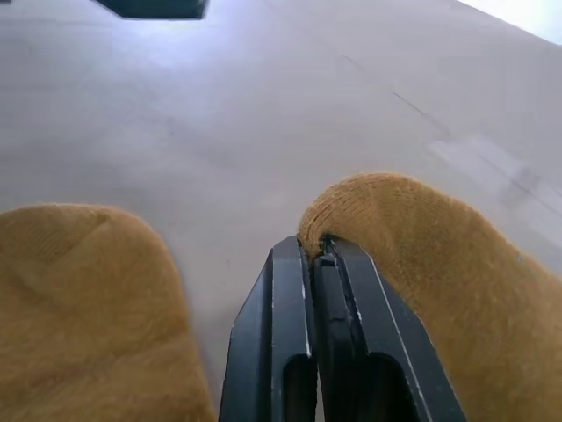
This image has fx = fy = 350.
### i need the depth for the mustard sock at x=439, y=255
Looks like 0.103m.

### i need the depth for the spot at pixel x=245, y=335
Looks like 0.062m.

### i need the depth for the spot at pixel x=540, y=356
Looks like 0.085m.

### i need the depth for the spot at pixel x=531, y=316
Looks like 0.090m.

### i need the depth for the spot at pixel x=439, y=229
Looks like 0.105m.

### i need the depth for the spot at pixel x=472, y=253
Looks like 0.099m.

